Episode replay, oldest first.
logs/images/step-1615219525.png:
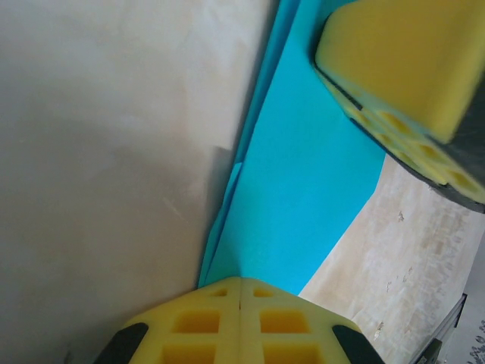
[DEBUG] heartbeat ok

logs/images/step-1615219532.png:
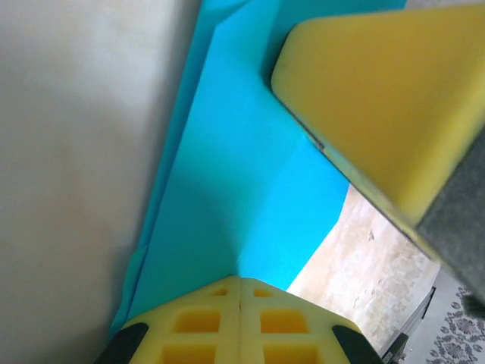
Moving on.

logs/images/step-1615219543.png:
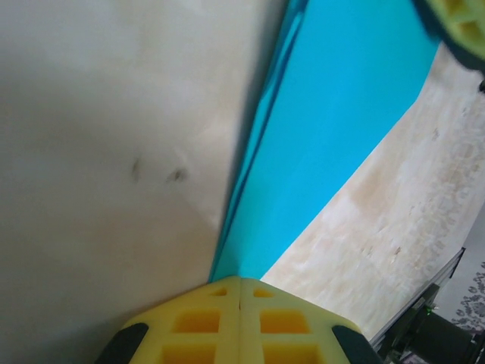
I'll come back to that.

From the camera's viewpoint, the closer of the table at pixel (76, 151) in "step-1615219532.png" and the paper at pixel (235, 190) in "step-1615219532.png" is the table.
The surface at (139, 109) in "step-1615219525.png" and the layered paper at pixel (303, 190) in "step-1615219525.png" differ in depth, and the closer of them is the surface at (139, 109) in "step-1615219525.png".
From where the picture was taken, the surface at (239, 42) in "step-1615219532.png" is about 6.0 centimetres away.
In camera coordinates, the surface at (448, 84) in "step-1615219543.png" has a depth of 16.5 centimetres.
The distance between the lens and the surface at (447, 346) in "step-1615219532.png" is 60.7 centimetres.
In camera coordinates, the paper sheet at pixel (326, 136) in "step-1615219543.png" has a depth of 9.7 centimetres.
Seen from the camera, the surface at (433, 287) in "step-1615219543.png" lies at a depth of 45.4 centimetres.
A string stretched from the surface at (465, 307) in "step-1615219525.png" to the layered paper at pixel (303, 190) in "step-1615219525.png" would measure 70.8 centimetres.
